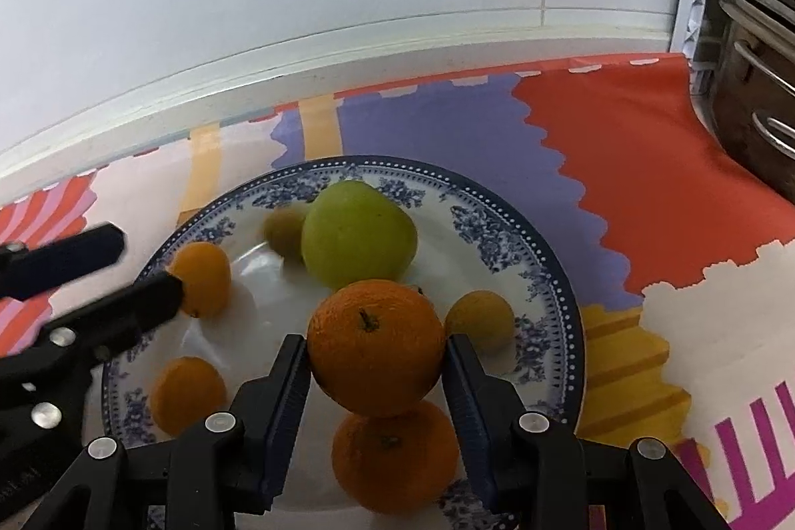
(1) Please work out how wide the small orange at (375,339) is. Answer in cm. Leave out the unit.
Solution: 3.7
(2) Who's farther from the camera here, the small orange at (375,339) or the small yellow fruit at (482,315)?
Solution: small yellow fruit
